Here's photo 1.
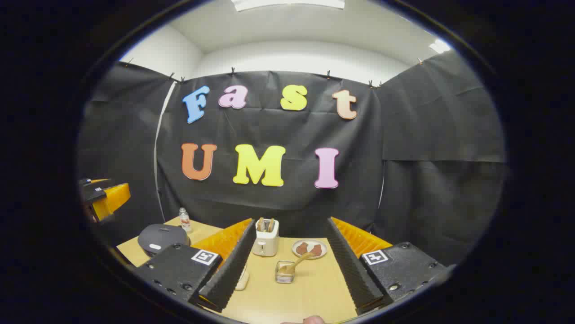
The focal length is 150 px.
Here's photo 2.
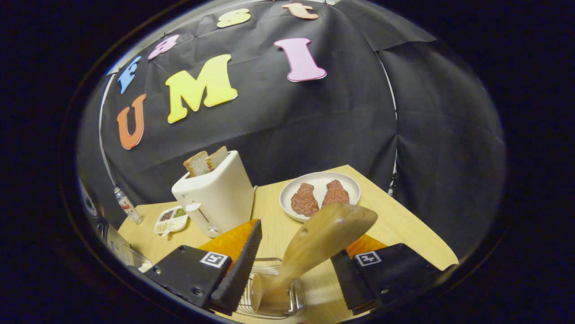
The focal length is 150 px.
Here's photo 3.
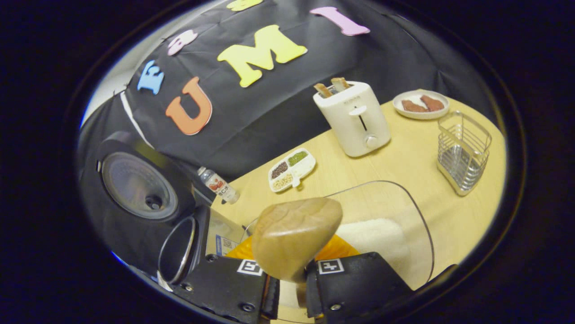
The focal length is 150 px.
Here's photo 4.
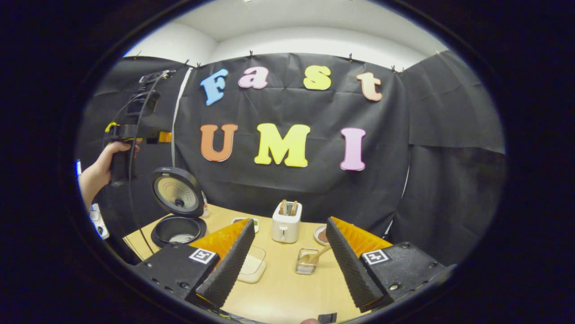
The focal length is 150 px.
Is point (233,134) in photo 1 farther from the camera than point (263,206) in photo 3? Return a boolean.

True

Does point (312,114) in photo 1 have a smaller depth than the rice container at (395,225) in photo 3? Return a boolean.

False

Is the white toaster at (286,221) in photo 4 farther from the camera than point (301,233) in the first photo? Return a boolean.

False

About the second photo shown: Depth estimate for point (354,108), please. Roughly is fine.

54 cm.

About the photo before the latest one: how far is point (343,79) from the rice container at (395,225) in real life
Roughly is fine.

36 cm.

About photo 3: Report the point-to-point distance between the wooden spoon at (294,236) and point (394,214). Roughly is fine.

20 cm.

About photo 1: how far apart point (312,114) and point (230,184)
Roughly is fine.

83 cm.

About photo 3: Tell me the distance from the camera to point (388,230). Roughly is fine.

15 cm.

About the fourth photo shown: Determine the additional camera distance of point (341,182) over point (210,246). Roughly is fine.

81 cm.

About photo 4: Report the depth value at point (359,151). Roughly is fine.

86 cm.

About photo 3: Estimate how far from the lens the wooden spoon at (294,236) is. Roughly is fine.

5 cm.

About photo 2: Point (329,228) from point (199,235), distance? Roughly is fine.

37 cm.

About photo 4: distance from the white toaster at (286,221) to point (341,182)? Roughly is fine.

49 cm.

